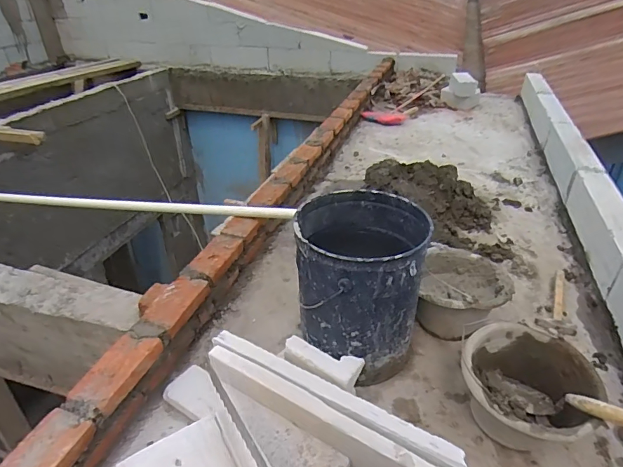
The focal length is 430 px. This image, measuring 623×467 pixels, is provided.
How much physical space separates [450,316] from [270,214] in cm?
65.4

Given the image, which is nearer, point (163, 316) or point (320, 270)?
point (320, 270)

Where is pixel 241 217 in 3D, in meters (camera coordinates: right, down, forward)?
(-0.229, -0.052, 1.403)

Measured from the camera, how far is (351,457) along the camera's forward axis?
2.706 ft

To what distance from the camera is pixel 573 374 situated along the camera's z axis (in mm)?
867

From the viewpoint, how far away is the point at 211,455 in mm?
660

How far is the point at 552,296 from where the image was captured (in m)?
1.235

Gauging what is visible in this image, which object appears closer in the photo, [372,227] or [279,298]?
[372,227]

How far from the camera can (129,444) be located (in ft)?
2.855

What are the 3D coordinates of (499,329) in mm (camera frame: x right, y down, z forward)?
(407, 209, 927)

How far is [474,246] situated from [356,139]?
42.09 inches

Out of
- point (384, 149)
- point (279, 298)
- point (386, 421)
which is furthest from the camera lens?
point (384, 149)

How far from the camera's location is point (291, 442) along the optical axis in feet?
2.760

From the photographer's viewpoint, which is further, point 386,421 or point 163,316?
point 163,316

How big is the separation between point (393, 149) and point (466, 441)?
159.2cm

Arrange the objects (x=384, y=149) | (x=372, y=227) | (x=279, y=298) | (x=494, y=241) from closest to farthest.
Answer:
(x=372, y=227) < (x=279, y=298) < (x=494, y=241) < (x=384, y=149)

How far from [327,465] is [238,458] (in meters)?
0.228

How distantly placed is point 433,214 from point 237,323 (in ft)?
2.867

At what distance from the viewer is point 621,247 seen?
1174mm

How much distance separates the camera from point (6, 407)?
6.123ft

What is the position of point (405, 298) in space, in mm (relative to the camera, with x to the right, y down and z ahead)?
(196, 136, 894)

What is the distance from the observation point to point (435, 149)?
7.329 ft

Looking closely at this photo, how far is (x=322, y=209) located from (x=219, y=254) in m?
0.358
